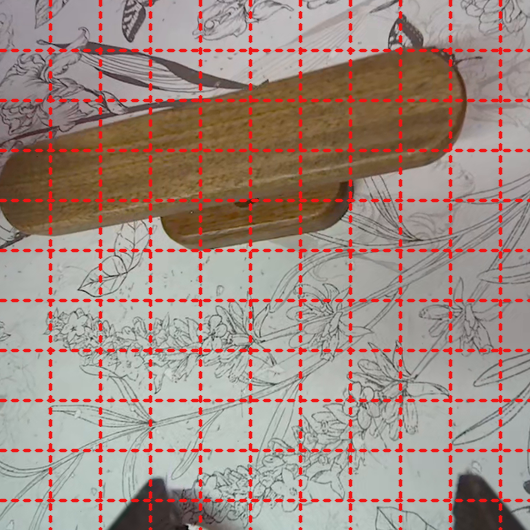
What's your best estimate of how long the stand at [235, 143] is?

About 24.3 cm.

